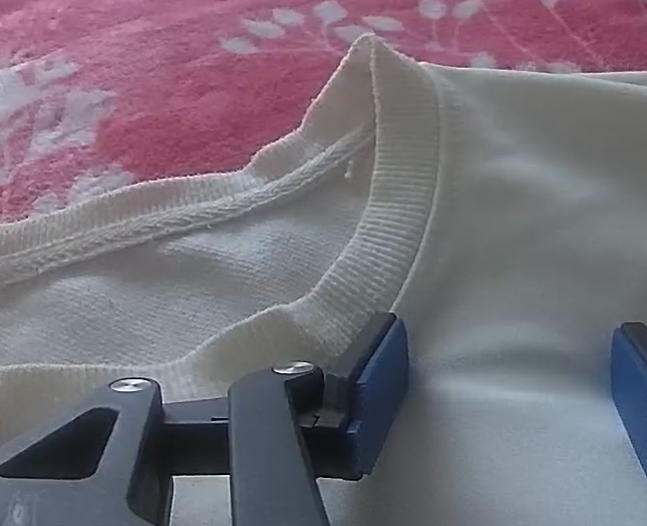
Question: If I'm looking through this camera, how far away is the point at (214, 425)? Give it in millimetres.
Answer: 104 millimetres

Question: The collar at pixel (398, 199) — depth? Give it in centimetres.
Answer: 18.8 centimetres

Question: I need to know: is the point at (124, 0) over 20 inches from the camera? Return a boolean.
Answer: False

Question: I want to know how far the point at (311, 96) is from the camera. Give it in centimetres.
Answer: 24.1 centimetres

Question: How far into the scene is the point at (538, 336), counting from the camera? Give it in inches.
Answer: 6.0 inches

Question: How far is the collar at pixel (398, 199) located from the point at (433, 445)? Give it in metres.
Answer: 0.072 metres

